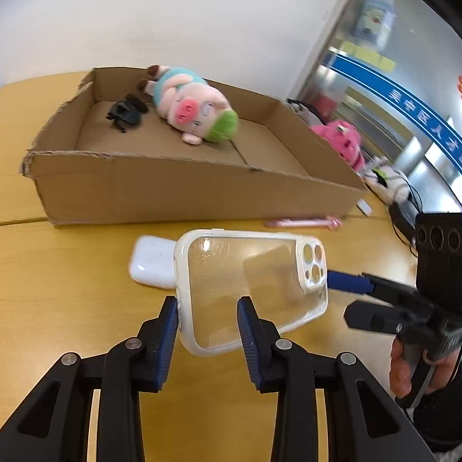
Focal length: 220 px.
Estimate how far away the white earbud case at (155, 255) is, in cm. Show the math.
Actual size ≈ 4.1 cm
Edge pixels: (150, 286), (159, 237)
Size in the image = √((159 − 150)² + (286 − 237)²) = 50 px
Distance from the camera = focal length × actual size ÷ size in the image = 220 × 4.1 ÷ 50 = 18.0 cm
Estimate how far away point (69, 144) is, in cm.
20.7
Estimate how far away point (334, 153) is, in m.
0.339
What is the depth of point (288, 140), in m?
0.442
